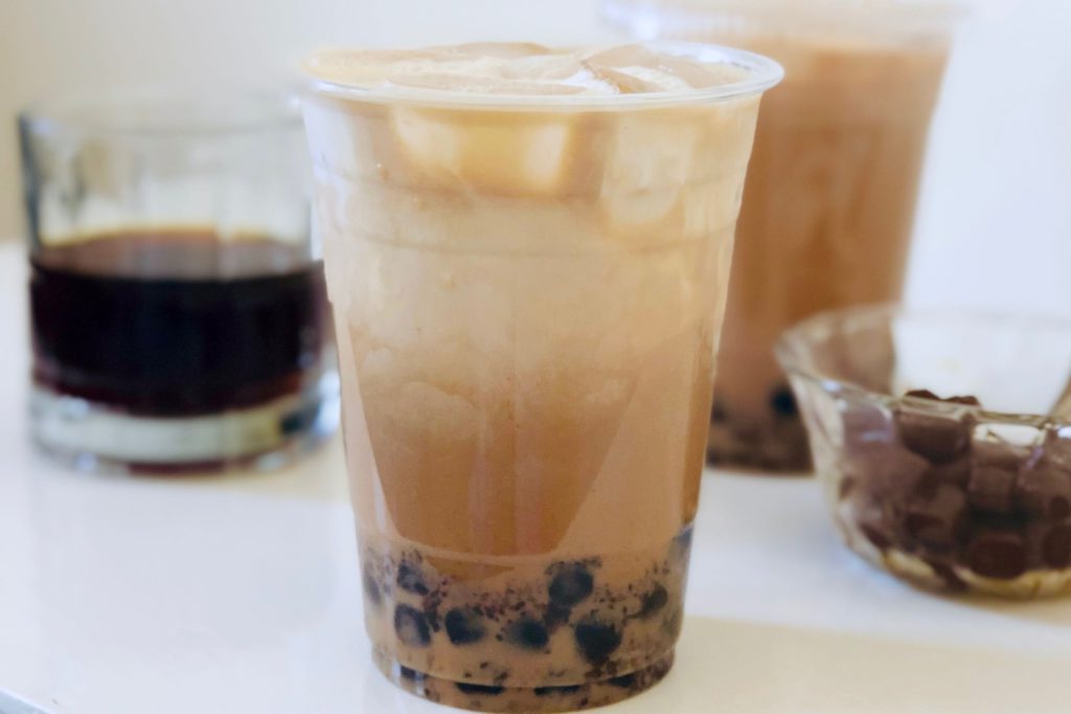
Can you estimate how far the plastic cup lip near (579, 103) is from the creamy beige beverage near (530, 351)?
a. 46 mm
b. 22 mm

a. 46 mm

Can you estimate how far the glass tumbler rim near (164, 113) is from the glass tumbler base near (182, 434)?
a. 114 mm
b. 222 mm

a. 114 mm

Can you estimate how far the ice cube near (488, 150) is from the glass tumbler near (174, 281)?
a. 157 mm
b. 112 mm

a. 157 mm

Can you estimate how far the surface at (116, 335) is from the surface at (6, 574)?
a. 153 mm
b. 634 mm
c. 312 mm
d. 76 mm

d. 76 mm

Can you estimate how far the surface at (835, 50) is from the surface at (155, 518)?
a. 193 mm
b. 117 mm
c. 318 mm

a. 193 mm

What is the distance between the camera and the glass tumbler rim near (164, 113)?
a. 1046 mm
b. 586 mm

b. 586 mm

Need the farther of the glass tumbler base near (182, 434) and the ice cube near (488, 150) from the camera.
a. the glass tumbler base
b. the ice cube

a. the glass tumbler base

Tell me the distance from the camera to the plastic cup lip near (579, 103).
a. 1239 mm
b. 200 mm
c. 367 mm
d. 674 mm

c. 367 mm

